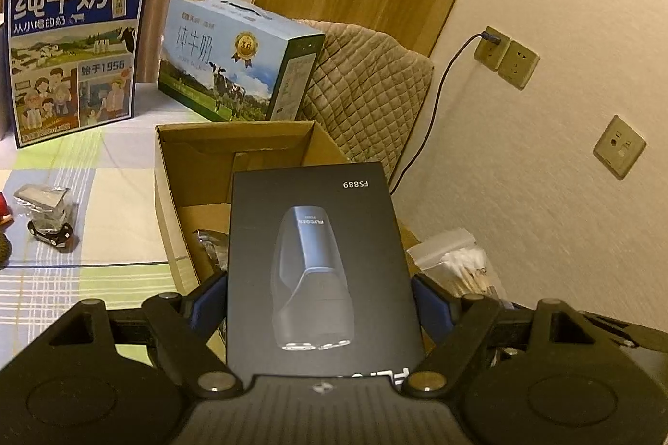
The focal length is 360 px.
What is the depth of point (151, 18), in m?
1.193
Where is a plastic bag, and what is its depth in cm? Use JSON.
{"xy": [450, 259], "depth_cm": 22.2}
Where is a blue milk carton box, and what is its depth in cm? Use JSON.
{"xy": [74, 7], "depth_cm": 35.6}
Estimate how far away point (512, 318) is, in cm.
8.0
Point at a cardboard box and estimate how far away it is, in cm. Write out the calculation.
Pixel: (325, 228)
Opposite edges: (228, 273), (408, 273)
Size in the image = 408 − 228 = 180 px
Physical size ≈ 6.9 cm
Distance from the camera = focal length × physical size ÷ size in the image = 360 × 6.9 ÷ 180 = 13.8 cm
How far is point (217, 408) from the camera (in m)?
0.052
